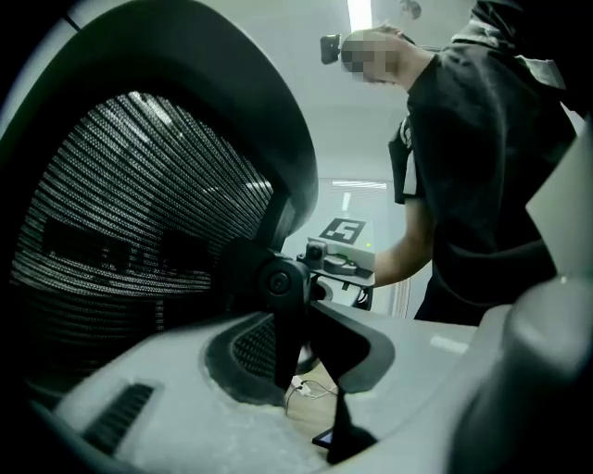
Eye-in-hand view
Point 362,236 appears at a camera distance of 0.180 meters.
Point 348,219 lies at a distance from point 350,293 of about 0.114 meters.
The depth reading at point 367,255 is 0.160 meters.
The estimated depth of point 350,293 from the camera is 0.154 meters.
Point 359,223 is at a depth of 0.203 meters.
